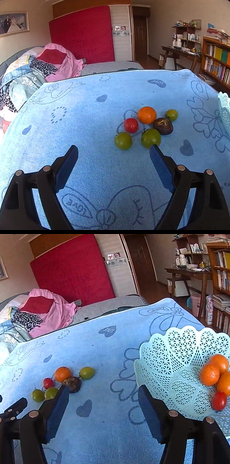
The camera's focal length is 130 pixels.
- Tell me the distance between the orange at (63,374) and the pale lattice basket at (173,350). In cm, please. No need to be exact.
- They're about 23 centimeters apart.
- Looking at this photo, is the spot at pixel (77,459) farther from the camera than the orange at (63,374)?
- No
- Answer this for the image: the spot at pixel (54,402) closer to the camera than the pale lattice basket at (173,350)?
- Yes
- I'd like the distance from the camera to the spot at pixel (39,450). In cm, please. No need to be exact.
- That's 4 centimeters.
